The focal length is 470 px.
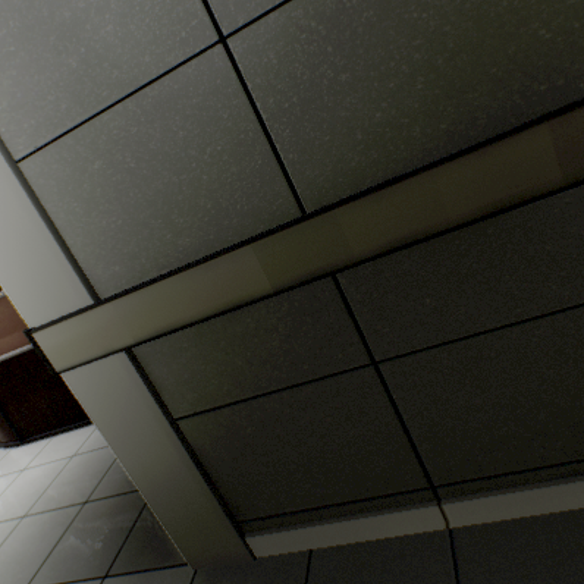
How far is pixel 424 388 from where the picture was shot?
56.1 inches

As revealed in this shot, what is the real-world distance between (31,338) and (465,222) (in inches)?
54.7

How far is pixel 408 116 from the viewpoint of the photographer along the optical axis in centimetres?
112

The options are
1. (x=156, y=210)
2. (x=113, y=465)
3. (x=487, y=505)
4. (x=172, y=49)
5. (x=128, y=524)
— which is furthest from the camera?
(x=113, y=465)

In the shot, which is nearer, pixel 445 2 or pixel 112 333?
pixel 445 2

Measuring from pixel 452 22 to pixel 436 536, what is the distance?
1507 millimetres

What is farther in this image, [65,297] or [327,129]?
[65,297]

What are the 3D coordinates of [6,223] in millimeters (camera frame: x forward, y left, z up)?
(1403, 880, 213)

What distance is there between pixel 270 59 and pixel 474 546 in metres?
1.53

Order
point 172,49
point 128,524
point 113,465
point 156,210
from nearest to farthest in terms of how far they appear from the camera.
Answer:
point 172,49 → point 156,210 → point 128,524 → point 113,465

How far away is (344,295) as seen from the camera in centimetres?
134

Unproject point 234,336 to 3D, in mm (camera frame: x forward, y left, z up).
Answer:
(1467, 183, -135)

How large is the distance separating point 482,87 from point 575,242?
45cm

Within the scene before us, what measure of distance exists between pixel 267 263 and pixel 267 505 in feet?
3.16

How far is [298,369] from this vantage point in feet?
4.84

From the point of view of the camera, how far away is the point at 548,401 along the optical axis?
137 cm

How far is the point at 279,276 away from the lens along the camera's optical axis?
4.25 ft

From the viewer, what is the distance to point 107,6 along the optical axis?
112cm

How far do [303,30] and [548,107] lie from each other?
0.59 metres

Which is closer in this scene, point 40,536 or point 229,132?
point 229,132

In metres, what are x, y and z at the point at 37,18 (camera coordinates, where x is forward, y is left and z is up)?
(1.16, 0.67, 0.72)

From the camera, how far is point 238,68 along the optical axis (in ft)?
3.72

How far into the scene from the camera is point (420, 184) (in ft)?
3.70
